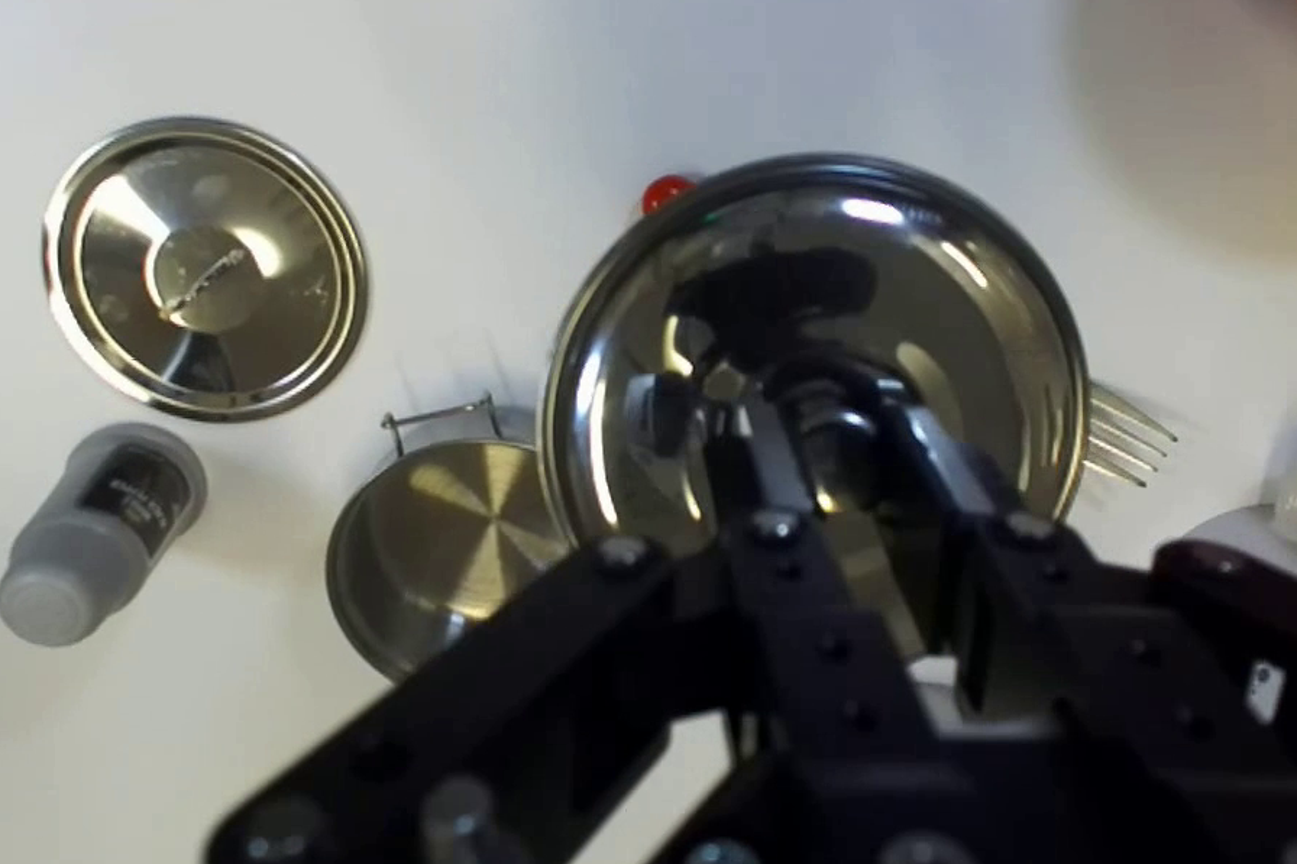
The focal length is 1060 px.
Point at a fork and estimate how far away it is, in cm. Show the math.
Location: (1131, 439)
Opposite edges: (1096, 471), (1137, 408)
Size in the image = sqrt((1137 - 1096)^2 + (471 - 408)^2) = 75 px
Actual size: about 2.5 cm
Depth = focal length * actual size / size in the image = 1060 * 2.5 / 75 = 35.3 cm
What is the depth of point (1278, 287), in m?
0.342
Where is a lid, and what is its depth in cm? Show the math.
Location: (204, 251)
Opposite edges: (47, 268), (364, 268)
Size in the image = 364 - 47 = 317 px
Actual size: about 9.7 cm
Depth = focal length * actual size / size in the image = 1060 * 9.7 / 317 = 32.4 cm
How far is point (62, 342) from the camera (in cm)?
34.0
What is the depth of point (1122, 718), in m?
0.091
